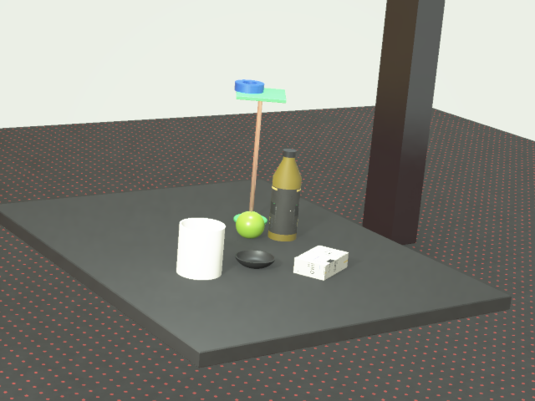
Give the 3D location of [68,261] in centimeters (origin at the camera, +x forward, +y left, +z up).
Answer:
(255.9, 39.9, -12.1)

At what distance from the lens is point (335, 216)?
300.7cm

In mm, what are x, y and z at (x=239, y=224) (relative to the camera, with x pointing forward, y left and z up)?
(2767, 61, -52)

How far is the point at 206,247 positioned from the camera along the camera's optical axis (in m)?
2.49

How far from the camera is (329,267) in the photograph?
2.58 meters

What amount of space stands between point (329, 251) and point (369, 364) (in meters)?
1.86

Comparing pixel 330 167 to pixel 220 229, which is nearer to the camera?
pixel 220 229

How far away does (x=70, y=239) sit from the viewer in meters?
2.68

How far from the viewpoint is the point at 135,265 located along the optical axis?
2.56 meters

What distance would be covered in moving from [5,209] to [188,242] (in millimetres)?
560

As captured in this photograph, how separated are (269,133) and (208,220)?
5200 millimetres

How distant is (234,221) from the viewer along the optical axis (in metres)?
2.90

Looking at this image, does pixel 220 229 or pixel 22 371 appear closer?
pixel 220 229

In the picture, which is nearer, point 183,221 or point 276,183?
point 183,221

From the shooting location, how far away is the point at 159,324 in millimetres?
2270

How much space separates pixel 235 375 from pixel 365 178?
2.81m

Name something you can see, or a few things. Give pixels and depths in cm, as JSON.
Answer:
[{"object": "bowl", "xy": [255, 258], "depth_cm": 264.1}]

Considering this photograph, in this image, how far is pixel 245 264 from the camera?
258.1 centimetres
